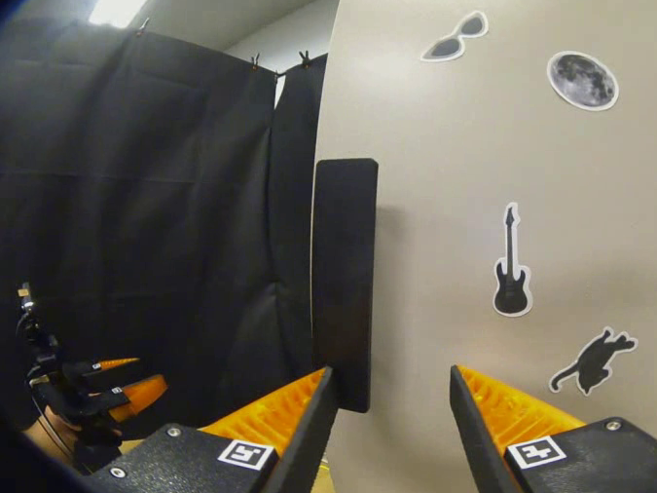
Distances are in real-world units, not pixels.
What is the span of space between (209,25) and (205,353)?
2.662 m

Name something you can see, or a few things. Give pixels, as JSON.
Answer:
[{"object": "cabinet door", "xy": [545, 241]}]

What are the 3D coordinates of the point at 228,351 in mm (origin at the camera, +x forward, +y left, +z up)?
(1141, 417, -470)

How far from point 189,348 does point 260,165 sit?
0.817 metres

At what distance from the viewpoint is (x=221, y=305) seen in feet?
3.873

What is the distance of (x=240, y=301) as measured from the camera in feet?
3.912

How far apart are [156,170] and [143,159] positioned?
3.14 inches

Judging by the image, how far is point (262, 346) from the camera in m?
1.191

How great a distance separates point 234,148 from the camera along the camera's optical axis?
1.155 meters

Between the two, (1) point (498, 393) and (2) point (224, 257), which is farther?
(2) point (224, 257)

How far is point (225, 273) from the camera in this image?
118.8 cm

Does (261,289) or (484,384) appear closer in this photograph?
(484,384)

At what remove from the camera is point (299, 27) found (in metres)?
1.798

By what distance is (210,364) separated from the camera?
1072mm

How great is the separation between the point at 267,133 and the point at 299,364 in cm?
101.6

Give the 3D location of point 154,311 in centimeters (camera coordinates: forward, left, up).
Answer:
(97.8, 64.1, -26.6)

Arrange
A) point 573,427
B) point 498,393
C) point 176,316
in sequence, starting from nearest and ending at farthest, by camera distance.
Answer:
point 573,427, point 498,393, point 176,316

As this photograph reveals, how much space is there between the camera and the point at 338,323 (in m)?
0.153
